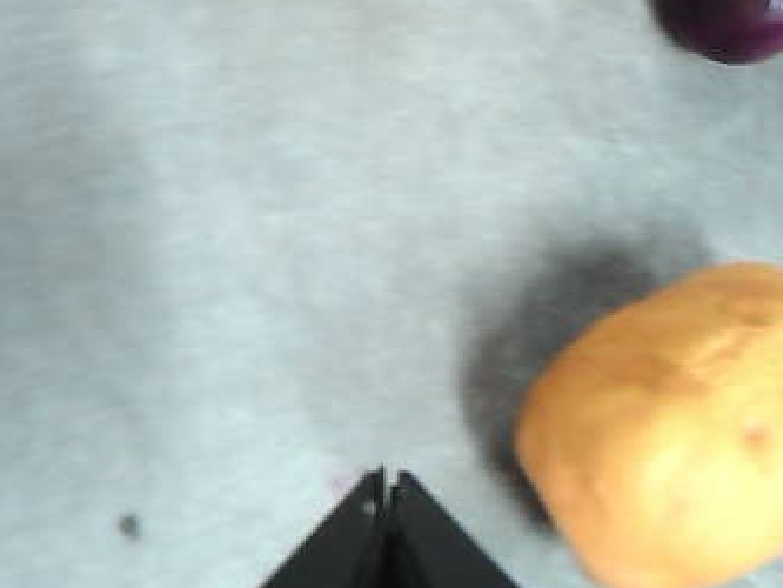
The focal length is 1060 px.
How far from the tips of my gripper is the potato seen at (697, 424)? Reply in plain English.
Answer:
Distance from the fingertips to the potato seen at (697, 424): 9.1 cm.
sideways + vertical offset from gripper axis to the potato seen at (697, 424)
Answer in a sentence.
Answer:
It's 5.9 cm to the right and 2.2 cm down in the gripper's frame.
